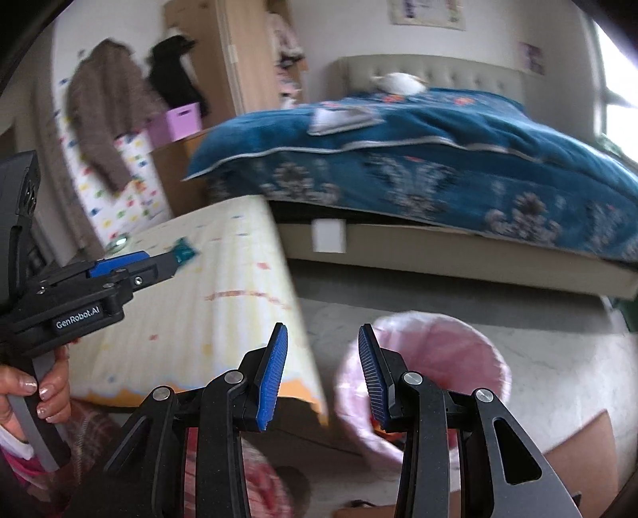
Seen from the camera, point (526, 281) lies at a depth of 22 inches.
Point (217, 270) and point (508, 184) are 23 inches apart.
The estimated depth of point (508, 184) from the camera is 16 inches.
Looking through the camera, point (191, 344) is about 9 inches away.
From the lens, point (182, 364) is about 8 inches away.
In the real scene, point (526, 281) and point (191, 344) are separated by 33 inches, point to point.
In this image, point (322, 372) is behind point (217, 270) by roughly 12 inches.
